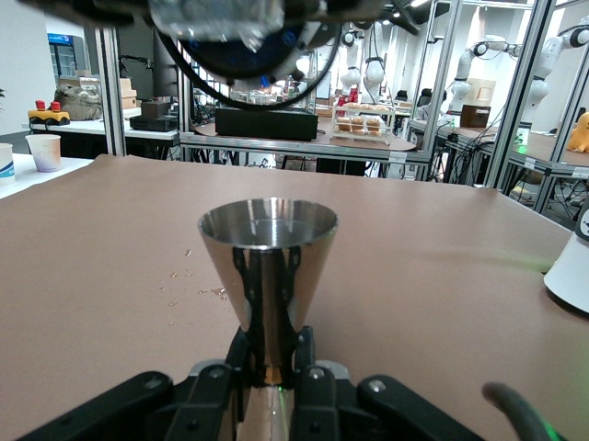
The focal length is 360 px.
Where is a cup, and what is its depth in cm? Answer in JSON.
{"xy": [43, 146], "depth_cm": 90.6}
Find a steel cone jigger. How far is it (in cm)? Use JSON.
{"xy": [299, 229], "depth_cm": 13.4}
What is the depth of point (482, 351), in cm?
38.4
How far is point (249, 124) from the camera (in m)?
1.663
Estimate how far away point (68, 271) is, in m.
0.467
